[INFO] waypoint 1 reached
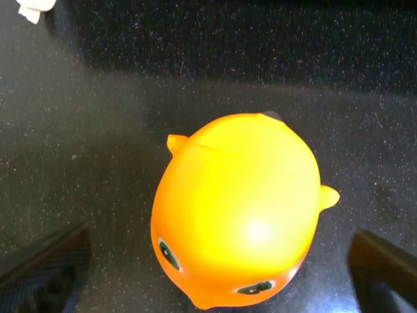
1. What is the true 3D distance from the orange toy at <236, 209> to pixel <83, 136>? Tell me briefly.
20.3 cm
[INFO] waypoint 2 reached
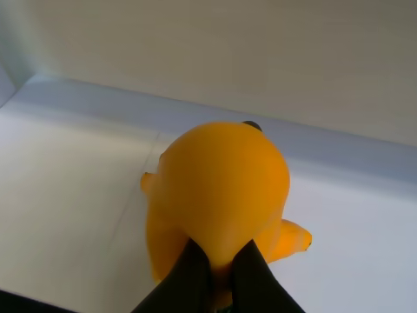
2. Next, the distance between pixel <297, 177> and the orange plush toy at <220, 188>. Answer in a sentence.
They're about 16.4 cm apart.
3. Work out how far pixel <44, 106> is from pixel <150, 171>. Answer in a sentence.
I'd say 13.9 cm.
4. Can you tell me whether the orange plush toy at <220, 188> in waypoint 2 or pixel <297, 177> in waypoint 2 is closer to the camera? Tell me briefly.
The orange plush toy at <220, 188> in waypoint 2.
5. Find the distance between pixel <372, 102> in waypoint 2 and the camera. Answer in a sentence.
That's 24.0 cm.
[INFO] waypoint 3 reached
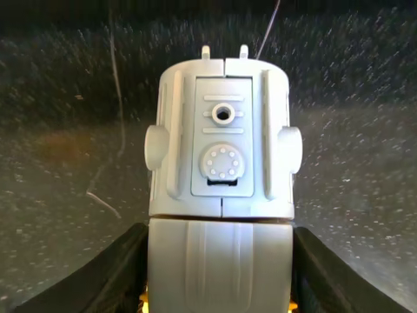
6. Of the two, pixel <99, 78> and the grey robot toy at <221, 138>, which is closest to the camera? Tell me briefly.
Looks like the grey robot toy at <221, 138>.
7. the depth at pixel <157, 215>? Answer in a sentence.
That's 8.3 cm.
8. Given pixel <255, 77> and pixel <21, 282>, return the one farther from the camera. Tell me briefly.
Pixel <21, 282>, by depth.
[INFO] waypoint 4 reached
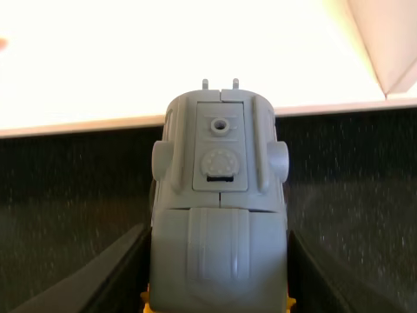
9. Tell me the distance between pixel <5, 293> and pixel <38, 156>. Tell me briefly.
Looks like 12.3 cm.
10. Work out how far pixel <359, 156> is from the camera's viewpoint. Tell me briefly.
Around 26.1 cm.
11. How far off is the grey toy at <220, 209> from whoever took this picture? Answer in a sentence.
It's roughly 8.4 cm from the lens.
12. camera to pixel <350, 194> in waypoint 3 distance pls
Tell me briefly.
Maybe 16.2 cm.
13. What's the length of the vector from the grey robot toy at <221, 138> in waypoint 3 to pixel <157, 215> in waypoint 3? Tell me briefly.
3.0 cm or so.
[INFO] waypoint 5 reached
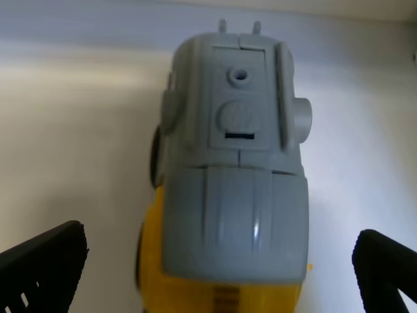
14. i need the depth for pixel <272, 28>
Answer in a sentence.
It's about 19.6 cm away.
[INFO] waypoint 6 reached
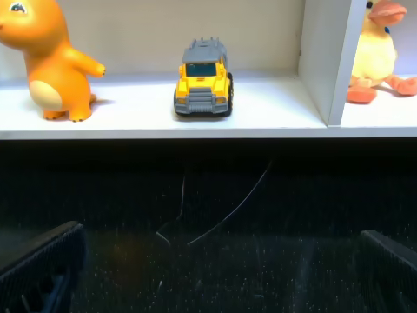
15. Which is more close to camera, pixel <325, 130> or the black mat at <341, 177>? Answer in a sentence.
Pixel <325, 130> is the nearer one.
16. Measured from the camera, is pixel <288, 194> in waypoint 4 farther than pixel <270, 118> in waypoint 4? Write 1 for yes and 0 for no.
1
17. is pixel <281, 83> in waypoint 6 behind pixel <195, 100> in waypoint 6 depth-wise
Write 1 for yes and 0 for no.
1
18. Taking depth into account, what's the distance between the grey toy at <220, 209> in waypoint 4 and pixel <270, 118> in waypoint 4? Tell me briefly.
Estimated: 4.2 cm.
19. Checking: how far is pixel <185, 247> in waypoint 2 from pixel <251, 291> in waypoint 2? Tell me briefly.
Just about 2.5 cm.
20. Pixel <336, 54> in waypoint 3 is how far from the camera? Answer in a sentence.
It's roughly 18.1 cm from the lens.
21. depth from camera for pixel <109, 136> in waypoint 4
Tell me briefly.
About 28.3 cm from the camera.
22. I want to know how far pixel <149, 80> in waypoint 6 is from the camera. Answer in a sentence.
Pixel <149, 80> in waypoint 6 sits about 44.4 cm away.
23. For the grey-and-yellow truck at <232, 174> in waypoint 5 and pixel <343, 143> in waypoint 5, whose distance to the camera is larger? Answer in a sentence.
The farther one is pixel <343, 143> in waypoint 5.
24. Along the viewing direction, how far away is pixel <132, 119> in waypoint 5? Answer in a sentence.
It's roughly 16.0 cm from the lens.
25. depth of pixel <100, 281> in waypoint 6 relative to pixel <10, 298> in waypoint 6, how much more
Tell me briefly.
Roughly 19.3 cm farther from the camera.
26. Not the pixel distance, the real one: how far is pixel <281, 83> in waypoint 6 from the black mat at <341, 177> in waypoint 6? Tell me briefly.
About 15.2 cm, straight-line.
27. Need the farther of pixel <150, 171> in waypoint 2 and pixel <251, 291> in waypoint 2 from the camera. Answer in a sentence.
I think pixel <150, 171> in waypoint 2.
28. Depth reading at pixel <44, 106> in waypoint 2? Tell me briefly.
28.0 cm or so.
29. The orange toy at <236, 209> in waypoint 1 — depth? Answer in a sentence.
It's 8.1 cm away.
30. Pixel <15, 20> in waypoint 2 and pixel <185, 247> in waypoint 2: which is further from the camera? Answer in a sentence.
The farther one is pixel <15, 20> in waypoint 2.
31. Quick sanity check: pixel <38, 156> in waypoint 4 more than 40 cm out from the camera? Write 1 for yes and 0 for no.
0
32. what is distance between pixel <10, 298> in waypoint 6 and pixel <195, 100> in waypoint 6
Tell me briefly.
Roughly 25.0 cm.
